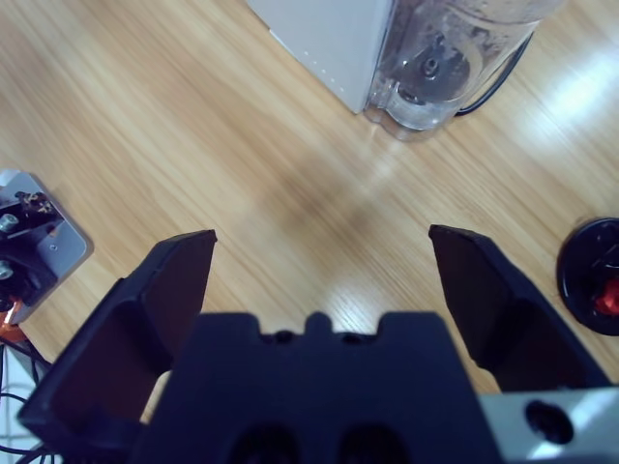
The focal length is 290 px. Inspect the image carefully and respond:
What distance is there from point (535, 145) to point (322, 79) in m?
0.217

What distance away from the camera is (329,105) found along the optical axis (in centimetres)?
28.4

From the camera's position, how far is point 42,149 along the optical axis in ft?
0.930

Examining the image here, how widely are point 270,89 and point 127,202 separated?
0.179 meters

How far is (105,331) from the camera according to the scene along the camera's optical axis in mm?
65

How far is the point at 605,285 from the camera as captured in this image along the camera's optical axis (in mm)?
242

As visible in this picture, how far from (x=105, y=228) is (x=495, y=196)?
378 mm

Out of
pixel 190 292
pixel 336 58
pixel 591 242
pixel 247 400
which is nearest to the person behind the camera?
pixel 247 400

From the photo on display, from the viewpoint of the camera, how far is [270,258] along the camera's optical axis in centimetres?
27.4

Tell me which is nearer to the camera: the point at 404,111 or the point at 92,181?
the point at 404,111

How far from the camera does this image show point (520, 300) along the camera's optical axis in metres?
0.072

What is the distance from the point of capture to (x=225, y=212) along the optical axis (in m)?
0.278

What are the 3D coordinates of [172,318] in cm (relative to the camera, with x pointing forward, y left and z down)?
(8.5, 4.3, 2.2)

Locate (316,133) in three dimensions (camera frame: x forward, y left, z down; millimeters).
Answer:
(282, 1, -110)

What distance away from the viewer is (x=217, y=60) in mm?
288

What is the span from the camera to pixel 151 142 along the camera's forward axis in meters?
0.283

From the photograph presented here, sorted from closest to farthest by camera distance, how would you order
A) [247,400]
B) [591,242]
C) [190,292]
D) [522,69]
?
[247,400] → [190,292] → [591,242] → [522,69]

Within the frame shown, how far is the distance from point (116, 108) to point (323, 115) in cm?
20.8

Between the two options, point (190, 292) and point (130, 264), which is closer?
point (190, 292)

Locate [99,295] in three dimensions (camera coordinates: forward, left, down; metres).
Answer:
(0.273, 0.209, 0.048)

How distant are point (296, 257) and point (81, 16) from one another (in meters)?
0.347

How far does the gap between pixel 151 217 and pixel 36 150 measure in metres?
0.144
